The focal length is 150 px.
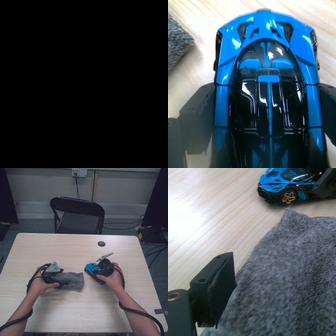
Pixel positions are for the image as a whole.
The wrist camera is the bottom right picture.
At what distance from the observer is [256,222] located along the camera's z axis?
0.194 metres

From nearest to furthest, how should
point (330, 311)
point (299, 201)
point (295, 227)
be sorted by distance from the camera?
point (330, 311) → point (295, 227) → point (299, 201)

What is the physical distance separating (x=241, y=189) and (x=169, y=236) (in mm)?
123

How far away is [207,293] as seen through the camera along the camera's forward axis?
2.64 inches

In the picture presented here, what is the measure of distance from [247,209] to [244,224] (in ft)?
0.103

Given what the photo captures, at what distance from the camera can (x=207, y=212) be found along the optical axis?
0.709ft

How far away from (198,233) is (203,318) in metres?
0.142

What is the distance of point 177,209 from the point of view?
228 millimetres

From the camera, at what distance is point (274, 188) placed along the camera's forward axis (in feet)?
0.628

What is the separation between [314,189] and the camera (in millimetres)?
182

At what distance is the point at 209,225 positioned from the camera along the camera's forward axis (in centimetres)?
20.0

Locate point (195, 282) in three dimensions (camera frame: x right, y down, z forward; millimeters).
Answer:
(-24, 13, 68)

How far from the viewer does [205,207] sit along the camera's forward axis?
22.4cm

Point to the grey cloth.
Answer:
(297, 283)

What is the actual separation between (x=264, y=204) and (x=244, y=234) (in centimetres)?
6.2

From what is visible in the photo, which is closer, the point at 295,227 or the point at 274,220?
the point at 295,227

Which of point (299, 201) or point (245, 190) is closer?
point (299, 201)

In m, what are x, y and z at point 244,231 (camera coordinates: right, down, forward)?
(-0.009, -0.025, 0.187)
